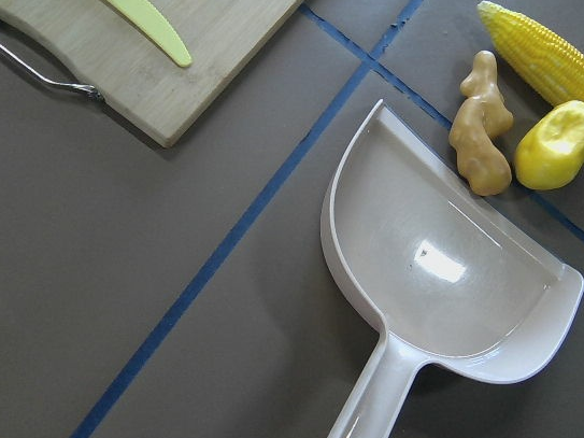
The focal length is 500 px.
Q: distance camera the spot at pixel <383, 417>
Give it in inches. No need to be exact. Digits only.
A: 12
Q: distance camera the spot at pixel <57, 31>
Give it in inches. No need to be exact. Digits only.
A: 14
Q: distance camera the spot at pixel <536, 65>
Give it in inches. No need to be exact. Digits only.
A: 18
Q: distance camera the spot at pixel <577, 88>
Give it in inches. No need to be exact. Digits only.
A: 17
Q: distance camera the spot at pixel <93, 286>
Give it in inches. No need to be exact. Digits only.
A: 13
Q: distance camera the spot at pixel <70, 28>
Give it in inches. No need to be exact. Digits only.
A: 14
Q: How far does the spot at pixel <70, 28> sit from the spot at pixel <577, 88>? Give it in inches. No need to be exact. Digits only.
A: 17
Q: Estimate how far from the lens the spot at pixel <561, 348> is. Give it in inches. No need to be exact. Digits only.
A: 17
